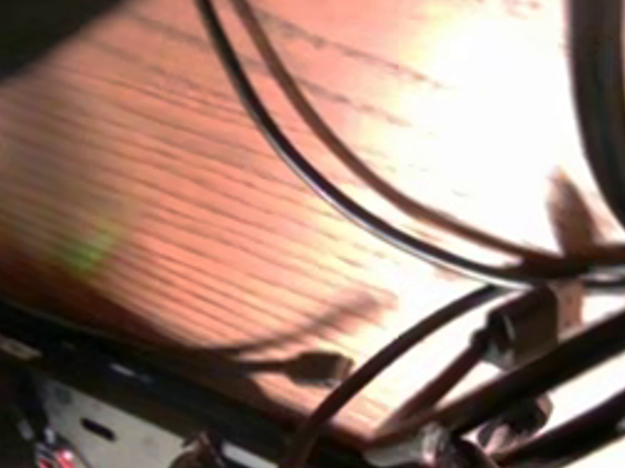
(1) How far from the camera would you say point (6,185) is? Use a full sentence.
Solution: The estimated depth of point (6,185) from the camera is 292 mm.
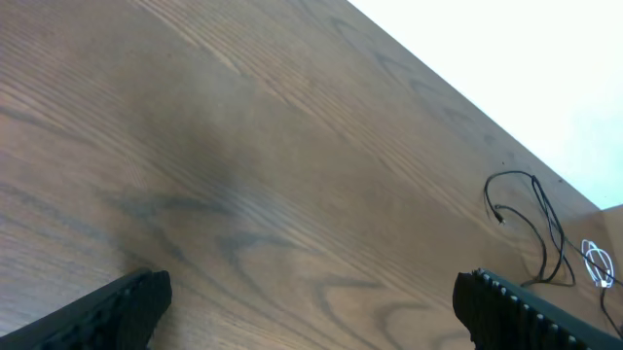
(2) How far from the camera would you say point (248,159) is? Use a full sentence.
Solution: The estimated depth of point (248,159) from the camera is 379 mm.
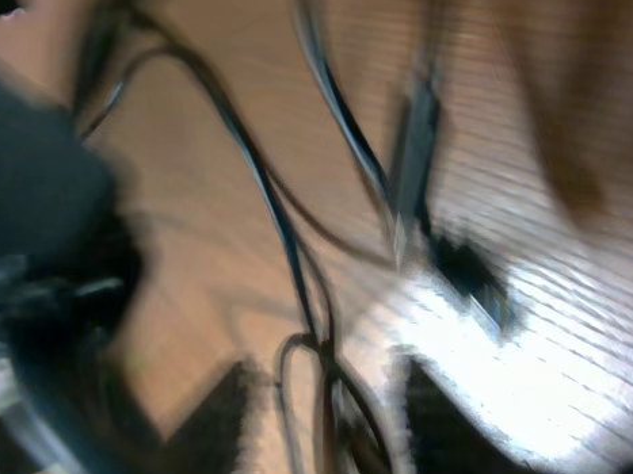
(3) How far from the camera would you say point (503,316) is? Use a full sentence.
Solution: The estimated depth of point (503,316) from the camera is 153 mm.
